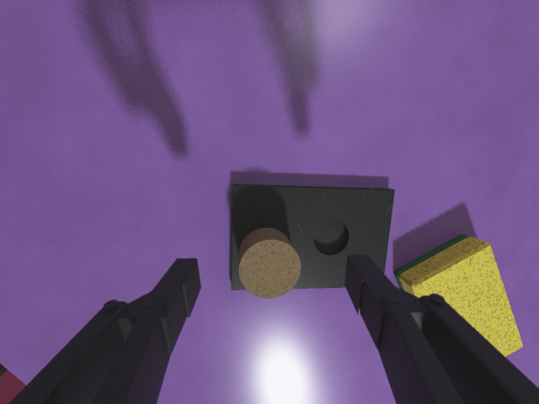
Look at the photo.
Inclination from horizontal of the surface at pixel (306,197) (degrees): 0
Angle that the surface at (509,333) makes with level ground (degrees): 0
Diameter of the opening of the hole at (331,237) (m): 0.03
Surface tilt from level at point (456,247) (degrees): 87
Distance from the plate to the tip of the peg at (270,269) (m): 0.03
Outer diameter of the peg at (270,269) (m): 0.04
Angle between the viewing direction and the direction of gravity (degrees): 12
